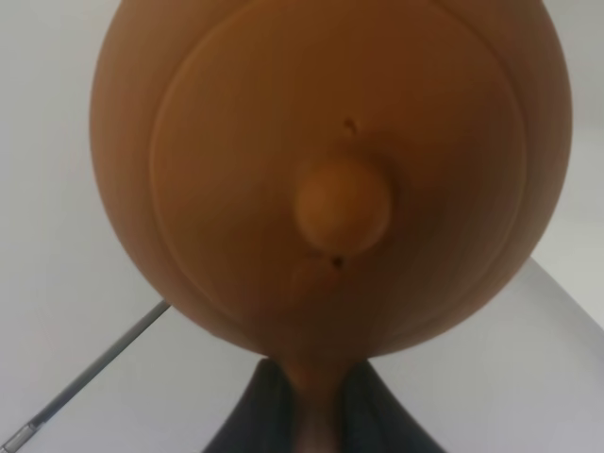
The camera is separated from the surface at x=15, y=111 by 19.6 cm.
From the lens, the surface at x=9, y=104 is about 19.5 cm away.
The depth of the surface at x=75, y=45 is 20.0 cm.
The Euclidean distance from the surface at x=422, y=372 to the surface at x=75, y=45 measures 22.1 cm.
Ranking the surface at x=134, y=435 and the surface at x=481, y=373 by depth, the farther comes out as the surface at x=481, y=373.
